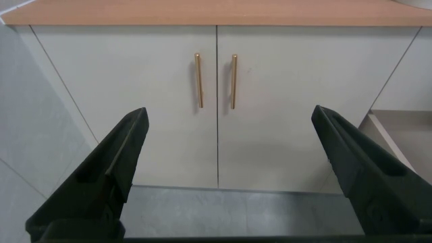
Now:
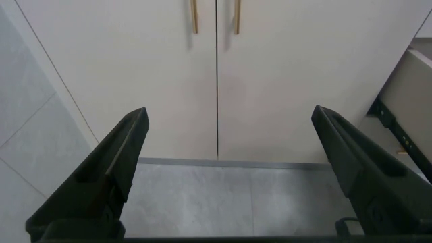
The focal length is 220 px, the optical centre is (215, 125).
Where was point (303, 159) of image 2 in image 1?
[290, 188]
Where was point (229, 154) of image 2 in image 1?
[228, 184]
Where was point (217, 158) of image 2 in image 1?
[216, 186]
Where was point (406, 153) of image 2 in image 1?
hidden
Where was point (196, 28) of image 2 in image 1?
[201, 104]
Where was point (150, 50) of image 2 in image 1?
[163, 114]
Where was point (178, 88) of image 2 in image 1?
[185, 138]
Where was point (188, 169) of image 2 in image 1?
[192, 193]
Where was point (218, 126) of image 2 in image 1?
[218, 164]
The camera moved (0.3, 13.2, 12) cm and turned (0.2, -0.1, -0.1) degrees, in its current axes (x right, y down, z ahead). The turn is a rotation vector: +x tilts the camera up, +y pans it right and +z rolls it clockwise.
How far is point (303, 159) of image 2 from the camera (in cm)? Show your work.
In image 1: (290, 188)
Lens distortion: small
Corrected for the turn = (290, 188) rotated by (-0.2, 0.1, 0.1) degrees = (290, 189)
Shift in y = 189 - 159 = 30 px
Pixels from centre = 189 - 125 = 64 px
Depth = (focal length * move down - pixels from centre * move ahead) / shift = (220 * 13.2 - 64 * 12) / 30 = (2904 - 768) / 30 = 2136 / 30 = 71.2 cm
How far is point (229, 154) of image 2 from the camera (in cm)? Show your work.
In image 1: (228, 184)
Lens distortion: small
Corrected for the turn = (228, 184) rotated by (-0.2, 0.1, 0.1) degrees = (228, 185)
Shift in y = 185 - 154 = 31 px
Pixels from centre = 185 - 125 = 60 px
Depth = (focal length * move down - pixels from centre * move ahead) / shift = (220 * 13.2 - 60 * 12) / 31 = (2904 - 720) / 31 = 2184 / 31 = 70.5 cm
